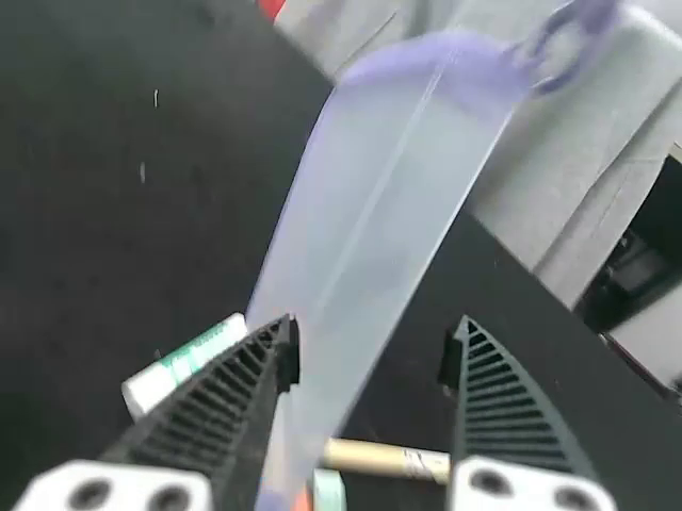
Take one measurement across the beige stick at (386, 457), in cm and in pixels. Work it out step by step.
True span ≈ 1.7 cm
Endpoints: (385, 474), (388, 445)
Span in the image = √((388 - 385)² + (474 - 445)²) = 29 px
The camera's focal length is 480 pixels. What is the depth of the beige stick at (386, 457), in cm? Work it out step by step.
Depth = focal length × true span / span in the image = 480 × 1.7 / 29 = 28.1 cm
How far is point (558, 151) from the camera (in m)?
0.634
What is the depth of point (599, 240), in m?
0.664
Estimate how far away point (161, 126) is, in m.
0.412
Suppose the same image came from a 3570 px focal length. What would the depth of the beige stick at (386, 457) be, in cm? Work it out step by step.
Depth = focal length × true span / span in the image = 3570 × 1.7 / 29 = 209.3 cm
